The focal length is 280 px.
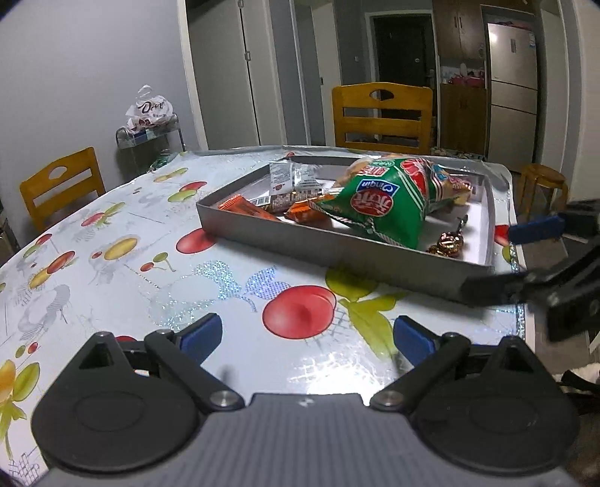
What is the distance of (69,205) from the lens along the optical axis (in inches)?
38.24

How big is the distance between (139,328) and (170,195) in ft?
1.107

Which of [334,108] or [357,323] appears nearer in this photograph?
[357,323]

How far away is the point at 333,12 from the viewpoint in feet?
7.973

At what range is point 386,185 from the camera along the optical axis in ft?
0.702

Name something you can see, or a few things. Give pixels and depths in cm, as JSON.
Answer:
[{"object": "table", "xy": [113, 263], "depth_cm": 29.0}]

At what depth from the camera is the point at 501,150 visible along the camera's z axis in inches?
94.81

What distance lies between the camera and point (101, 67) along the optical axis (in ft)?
3.080

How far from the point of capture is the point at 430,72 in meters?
2.952

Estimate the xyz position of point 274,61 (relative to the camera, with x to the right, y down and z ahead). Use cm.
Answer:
(-26.7, -163.0, 200.5)

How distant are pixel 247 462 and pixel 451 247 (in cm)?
22.3

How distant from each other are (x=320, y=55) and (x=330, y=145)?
3.982 feet

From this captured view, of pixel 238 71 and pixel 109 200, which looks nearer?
pixel 109 200

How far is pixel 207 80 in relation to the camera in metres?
2.281

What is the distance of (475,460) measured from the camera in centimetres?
3.3

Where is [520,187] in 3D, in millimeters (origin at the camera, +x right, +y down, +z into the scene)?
(1519, -445, 1495)

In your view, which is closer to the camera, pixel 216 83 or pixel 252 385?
pixel 252 385

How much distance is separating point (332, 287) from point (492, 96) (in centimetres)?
325.5
